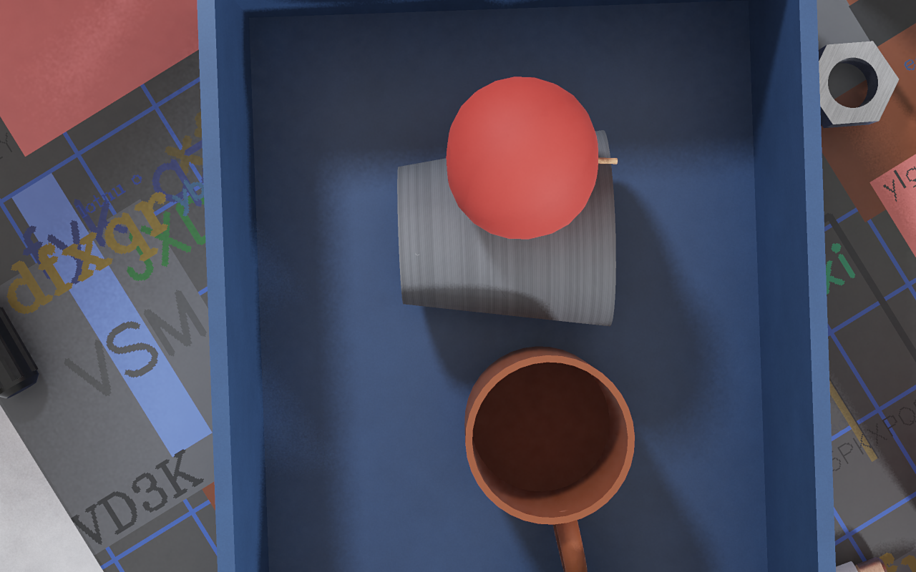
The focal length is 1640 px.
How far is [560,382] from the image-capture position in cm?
80.3

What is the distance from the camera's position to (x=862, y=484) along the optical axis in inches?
31.91

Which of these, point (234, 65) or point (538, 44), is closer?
point (234, 65)

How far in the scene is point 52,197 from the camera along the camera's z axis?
0.81 meters

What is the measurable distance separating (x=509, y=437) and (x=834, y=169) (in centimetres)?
20.8

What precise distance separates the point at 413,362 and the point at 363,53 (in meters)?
0.15

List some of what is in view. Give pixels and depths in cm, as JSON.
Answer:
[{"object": "mug", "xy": [549, 441], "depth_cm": 80.3}]

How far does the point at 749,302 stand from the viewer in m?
0.81

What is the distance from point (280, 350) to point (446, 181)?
135 millimetres

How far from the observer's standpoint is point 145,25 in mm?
809

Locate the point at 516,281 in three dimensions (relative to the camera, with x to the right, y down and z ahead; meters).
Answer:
(0.026, -0.002, 0.730)

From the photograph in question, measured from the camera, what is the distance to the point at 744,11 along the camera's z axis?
0.81 meters

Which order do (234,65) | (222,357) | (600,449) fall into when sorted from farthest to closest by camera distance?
(600,449), (234,65), (222,357)

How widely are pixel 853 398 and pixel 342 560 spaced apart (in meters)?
0.26

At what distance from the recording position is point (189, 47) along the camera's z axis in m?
0.81

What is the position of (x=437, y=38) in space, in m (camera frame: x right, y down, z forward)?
(-0.010, -0.121, 0.806)

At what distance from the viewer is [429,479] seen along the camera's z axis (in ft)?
2.65

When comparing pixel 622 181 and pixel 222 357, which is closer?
pixel 222 357
